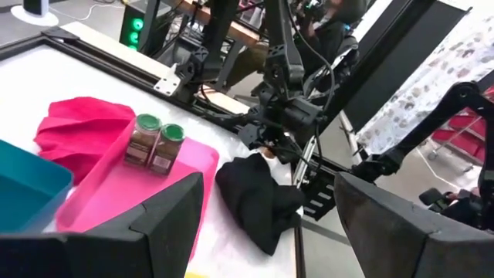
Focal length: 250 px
Operator: How far from the tips of my gripper is the blue tray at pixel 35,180? (in m)
Robot: 0.428
Operator: State the distance between the gripper fingertips and the small green-lidded spice jar at pixel 172,136. (in m)
Robot: 0.366
Operator: Measure the sideways offset of the green lid at pixel 148,122 from the jaws. (in m)
Robot: 0.187 left
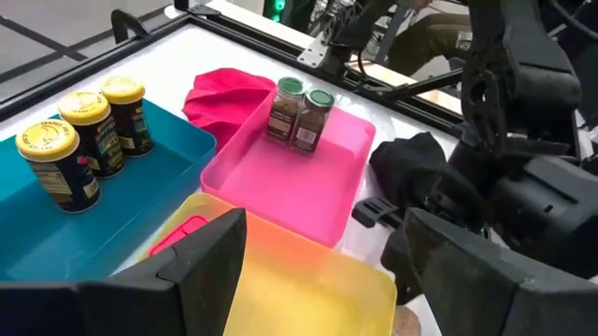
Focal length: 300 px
Operator: How far from the tips of my gripper is the yellow-lidded spice jar at pixel 49,140? (in m)
Robot: 0.327
Operator: State the distance between the gripper fingertips and the blue tray at pixel 59,245. (in m)
Robot: 0.373
Operator: Measure the sideways offset of the pink plastic tray at pixel 293,187 from the jaws. (in m)
Robot: 0.023 left
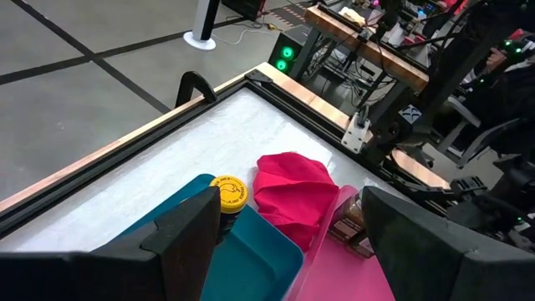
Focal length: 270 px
Operator: How far from the tips of my gripper is the blue tray at pixel 257,258? (in m)
Robot: 0.325
Operator: State the distance between the gripper fingertips and the yellow-lidded jar. (in m)
Robot: 0.233
